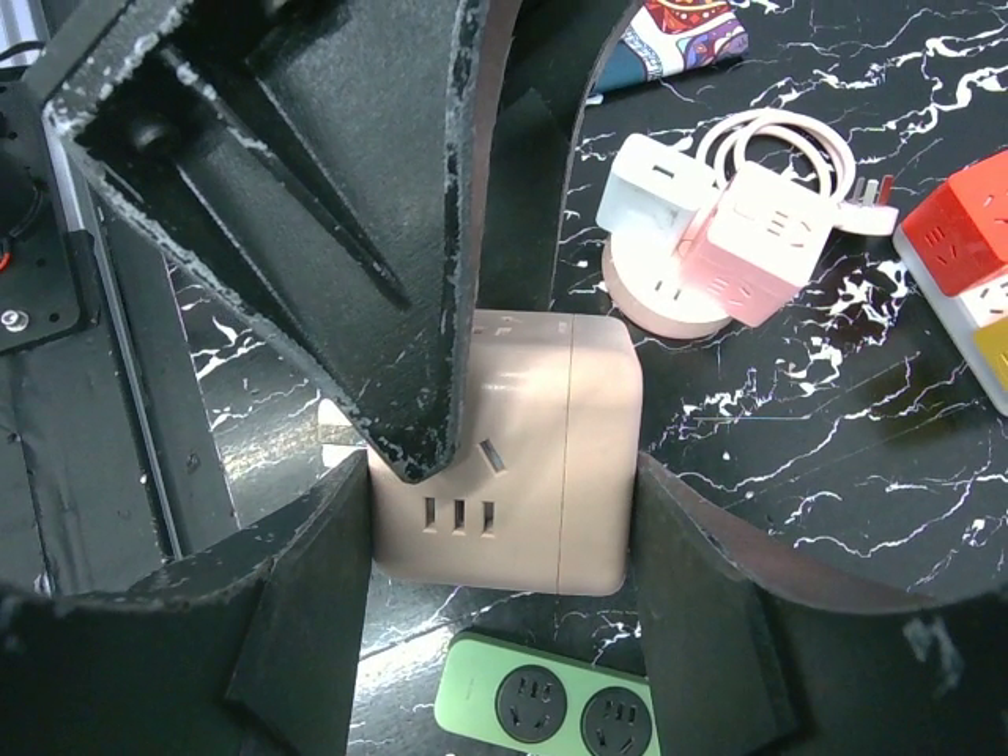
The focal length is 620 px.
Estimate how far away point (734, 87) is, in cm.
46.2
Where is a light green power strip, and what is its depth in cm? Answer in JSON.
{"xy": [481, 662], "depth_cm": 31.7}
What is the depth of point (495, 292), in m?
0.19
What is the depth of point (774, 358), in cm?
40.3
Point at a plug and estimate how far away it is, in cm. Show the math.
Location: (753, 255)
Endpoints: (722, 304), (799, 185)
Apparent size = √((799 − 722)² + (304 − 185)²) = 142 px
Physical size ≈ 7.6 cm
Depth = focal length × physical size ÷ apparent size = 620 × 7.6 ÷ 142 = 33.2 cm
